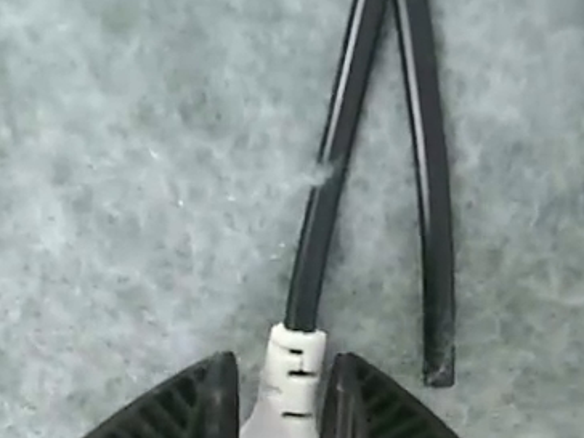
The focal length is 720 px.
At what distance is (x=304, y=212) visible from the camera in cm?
12.2

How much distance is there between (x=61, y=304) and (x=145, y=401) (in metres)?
0.03

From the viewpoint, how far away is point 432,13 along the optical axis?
116mm

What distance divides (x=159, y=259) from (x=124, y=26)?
0.04 m

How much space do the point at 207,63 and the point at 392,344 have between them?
0.06 metres

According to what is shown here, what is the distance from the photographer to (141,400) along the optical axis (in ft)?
0.35

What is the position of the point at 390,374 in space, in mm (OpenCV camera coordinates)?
(18, 28, 127)

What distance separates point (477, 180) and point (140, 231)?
0.06 meters

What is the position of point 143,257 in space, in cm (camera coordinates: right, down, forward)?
(-2.5, 0.7, 12.3)

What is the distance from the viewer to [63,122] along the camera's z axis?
0.12 meters

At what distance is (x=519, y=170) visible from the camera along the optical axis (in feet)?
0.39

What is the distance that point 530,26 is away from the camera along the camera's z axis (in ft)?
0.38

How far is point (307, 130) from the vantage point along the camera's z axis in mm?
119

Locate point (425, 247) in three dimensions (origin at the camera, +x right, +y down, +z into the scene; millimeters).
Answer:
(23, 5, 121)

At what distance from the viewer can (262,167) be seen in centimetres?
12.0

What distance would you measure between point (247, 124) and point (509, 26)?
0.04m

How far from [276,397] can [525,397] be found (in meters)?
0.04

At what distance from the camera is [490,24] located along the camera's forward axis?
11.6 centimetres
